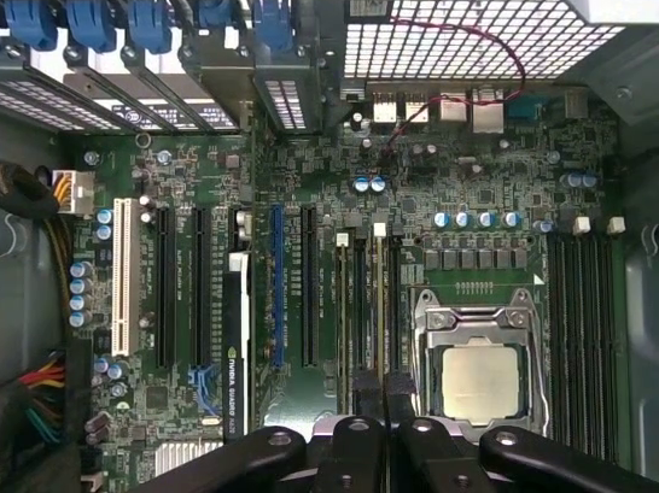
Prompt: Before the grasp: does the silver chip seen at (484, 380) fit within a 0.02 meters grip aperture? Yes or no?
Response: no

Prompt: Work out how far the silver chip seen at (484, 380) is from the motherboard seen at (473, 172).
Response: 0.118 meters

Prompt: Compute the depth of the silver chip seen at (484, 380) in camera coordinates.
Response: 0.268 meters

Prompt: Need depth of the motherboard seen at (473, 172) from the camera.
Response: 0.278 meters

